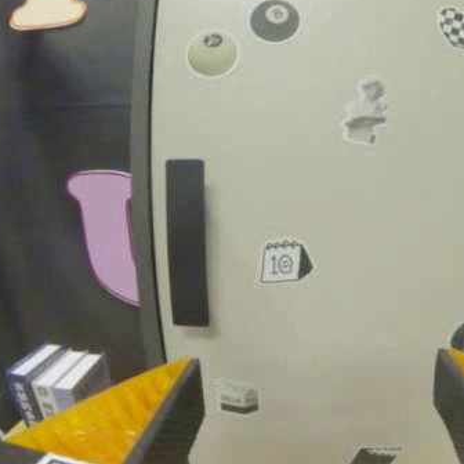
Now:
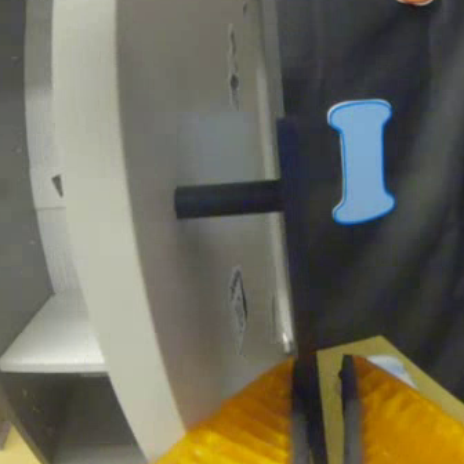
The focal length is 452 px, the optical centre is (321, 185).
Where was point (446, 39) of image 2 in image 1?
out of view
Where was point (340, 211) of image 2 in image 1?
out of view
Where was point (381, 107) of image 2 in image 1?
out of view
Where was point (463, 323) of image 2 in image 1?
out of view
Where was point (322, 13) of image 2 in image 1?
out of view
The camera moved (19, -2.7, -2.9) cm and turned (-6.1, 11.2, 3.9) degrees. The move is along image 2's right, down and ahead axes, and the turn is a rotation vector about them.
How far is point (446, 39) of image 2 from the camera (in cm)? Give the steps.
In image 1: out of view, so can't triangulate
Depth by eye ≈ 106.1 cm
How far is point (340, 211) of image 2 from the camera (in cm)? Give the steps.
In image 1: out of view, so can't triangulate
Depth by eye ≈ 101.3 cm
